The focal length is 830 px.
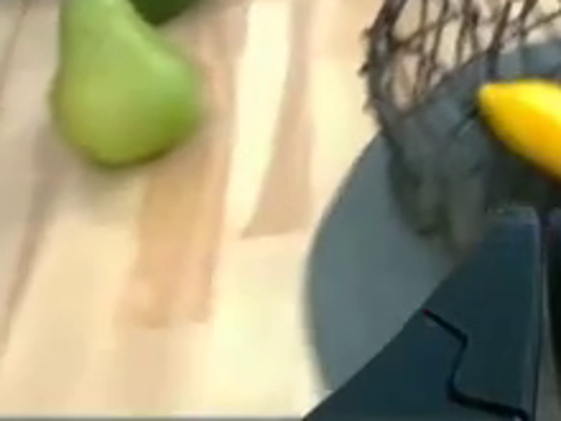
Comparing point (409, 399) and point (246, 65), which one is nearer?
point (409, 399)

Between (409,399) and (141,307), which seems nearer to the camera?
(409,399)

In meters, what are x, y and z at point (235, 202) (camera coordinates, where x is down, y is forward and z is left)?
(-0.005, 0.441, 0.020)

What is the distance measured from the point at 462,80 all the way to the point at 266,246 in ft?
0.506

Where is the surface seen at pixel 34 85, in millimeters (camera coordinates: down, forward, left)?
(-79, 555, 147)

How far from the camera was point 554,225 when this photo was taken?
0.095 metres

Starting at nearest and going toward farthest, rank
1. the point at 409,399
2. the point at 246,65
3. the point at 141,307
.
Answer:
1. the point at 409,399
2. the point at 141,307
3. the point at 246,65

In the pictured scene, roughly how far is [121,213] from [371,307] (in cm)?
14.9

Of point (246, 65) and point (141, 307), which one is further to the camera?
point (246, 65)

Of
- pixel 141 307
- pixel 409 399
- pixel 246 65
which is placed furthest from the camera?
pixel 246 65

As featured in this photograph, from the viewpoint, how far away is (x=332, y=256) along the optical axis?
398 millimetres

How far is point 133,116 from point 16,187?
0.258ft

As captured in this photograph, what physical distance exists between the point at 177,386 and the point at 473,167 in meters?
0.171

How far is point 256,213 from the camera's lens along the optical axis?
43.3 centimetres

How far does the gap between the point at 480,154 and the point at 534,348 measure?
0.363 meters

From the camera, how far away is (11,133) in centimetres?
52.1

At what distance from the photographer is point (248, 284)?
399 millimetres

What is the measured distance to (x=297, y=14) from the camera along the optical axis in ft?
1.876

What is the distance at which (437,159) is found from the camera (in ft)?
1.405

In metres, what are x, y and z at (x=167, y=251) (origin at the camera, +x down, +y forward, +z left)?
(0.018, 0.425, 0.051)

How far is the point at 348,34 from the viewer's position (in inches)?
21.35

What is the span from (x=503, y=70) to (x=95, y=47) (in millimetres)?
220

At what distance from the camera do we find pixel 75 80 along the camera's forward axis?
44.7cm
